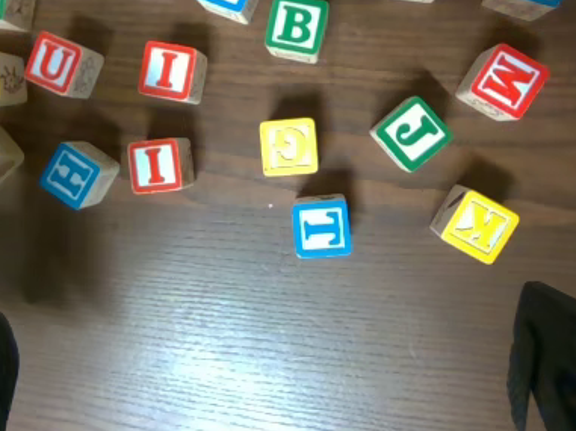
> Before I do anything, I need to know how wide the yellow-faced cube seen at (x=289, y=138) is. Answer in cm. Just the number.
3.0
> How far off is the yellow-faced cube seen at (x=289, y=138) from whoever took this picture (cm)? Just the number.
26.9
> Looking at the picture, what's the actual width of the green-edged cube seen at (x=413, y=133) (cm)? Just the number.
3.1
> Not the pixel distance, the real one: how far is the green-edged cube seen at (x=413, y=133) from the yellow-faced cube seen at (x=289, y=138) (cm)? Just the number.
6.6
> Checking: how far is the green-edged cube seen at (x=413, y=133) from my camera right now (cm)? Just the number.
25.9
